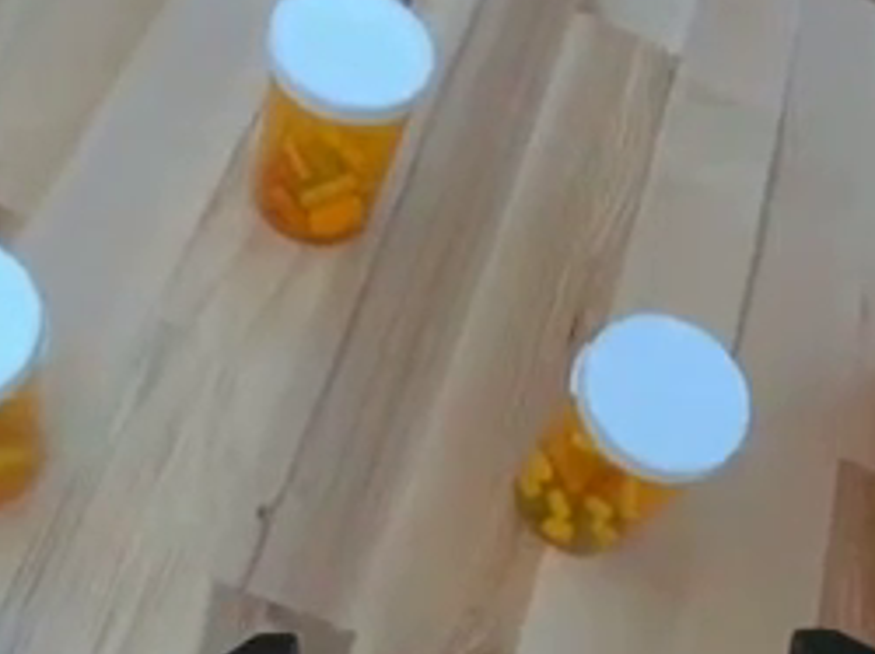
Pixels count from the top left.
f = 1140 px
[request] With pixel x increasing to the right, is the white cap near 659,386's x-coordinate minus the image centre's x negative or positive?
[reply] positive
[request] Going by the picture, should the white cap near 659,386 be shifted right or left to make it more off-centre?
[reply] right
